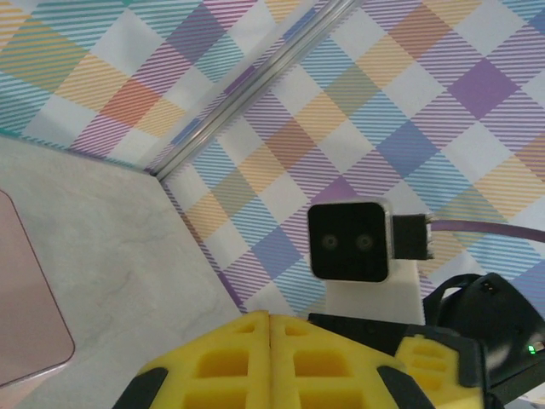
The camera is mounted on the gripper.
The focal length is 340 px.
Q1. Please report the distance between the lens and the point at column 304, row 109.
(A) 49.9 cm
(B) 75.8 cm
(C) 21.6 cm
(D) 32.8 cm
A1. (B)

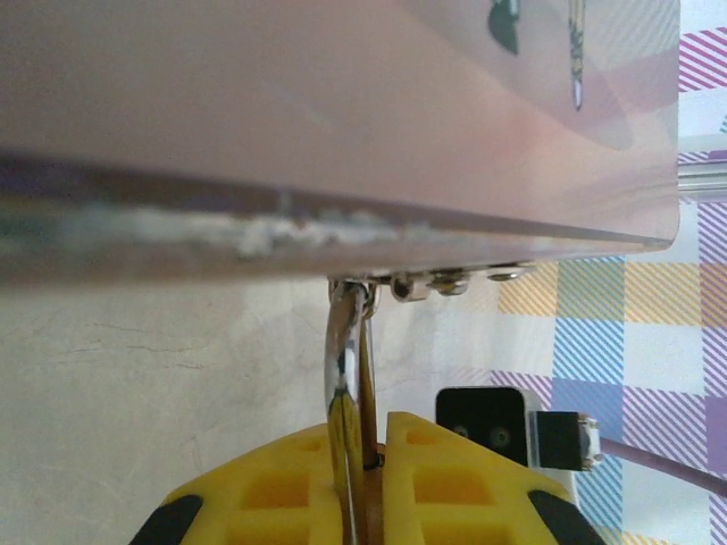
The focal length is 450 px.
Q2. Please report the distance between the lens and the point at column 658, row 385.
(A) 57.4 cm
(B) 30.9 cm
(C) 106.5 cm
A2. (A)

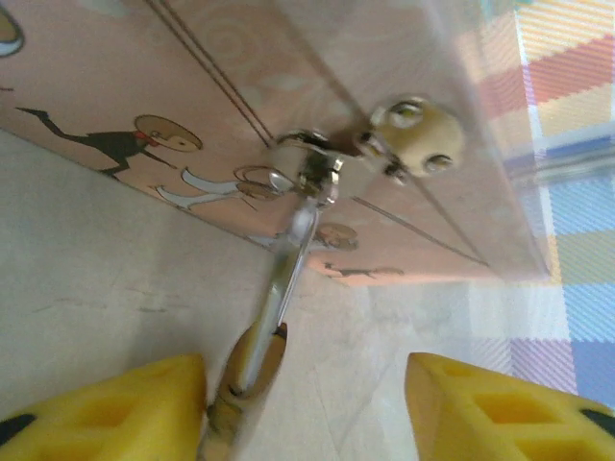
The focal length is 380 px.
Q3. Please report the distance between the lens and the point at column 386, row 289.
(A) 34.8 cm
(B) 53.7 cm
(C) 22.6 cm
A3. (C)

